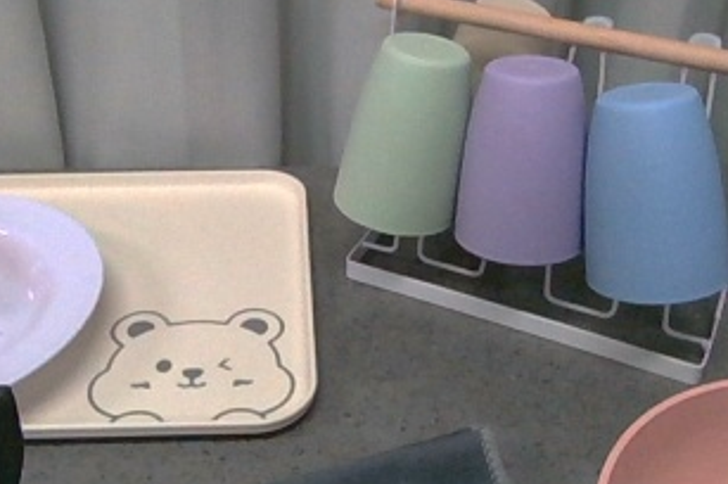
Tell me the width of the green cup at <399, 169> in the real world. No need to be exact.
Around 71 millimetres
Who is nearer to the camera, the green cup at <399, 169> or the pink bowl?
The pink bowl
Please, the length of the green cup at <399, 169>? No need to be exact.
Around 122 millimetres
